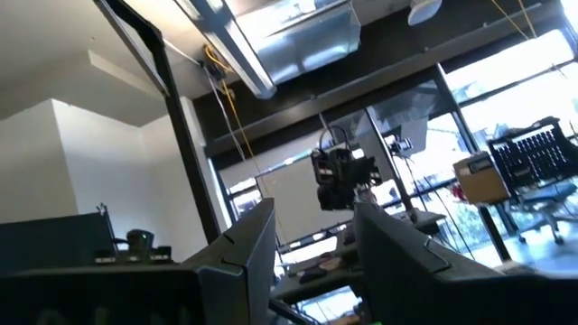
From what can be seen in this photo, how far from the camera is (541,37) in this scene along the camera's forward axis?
337.4cm

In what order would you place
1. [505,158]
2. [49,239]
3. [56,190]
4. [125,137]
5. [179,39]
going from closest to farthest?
[49,239] → [505,158] → [56,190] → [179,39] → [125,137]

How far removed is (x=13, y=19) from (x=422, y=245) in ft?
10.879

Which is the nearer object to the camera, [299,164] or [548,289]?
[548,289]

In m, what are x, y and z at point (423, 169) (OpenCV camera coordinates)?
(1.529, 0.073, 3.491)

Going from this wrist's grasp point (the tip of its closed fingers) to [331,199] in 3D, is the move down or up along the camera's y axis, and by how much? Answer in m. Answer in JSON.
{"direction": "down", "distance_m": 0.076}

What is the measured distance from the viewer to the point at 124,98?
3224 mm

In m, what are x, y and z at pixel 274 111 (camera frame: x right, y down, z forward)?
(-0.277, -0.686, 3.900)

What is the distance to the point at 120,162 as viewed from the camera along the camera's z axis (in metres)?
3.196

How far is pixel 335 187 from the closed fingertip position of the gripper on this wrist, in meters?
0.607

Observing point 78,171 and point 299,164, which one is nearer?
point 78,171

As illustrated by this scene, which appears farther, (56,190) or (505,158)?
(56,190)

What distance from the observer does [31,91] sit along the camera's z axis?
2.789 metres

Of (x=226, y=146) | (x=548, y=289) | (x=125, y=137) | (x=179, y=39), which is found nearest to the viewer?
(x=548, y=289)

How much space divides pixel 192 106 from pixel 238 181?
1283 mm

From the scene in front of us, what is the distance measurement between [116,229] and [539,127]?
3.611 m

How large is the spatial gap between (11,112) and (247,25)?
2479 mm

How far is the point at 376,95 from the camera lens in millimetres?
3671

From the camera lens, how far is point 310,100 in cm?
377.7

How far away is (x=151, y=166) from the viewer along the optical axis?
352.7 cm

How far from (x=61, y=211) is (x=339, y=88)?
3.165 m

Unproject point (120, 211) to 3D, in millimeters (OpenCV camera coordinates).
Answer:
(-1730, 482, 2886)

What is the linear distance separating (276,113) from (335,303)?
3085 millimetres

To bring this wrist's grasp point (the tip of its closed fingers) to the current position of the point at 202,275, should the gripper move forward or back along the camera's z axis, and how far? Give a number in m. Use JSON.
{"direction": "back", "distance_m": 0.072}

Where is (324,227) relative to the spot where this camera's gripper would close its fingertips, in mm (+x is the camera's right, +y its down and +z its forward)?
(328, 712, 3241)

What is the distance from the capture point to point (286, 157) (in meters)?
3.959

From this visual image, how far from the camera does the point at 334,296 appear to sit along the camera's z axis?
1148 millimetres
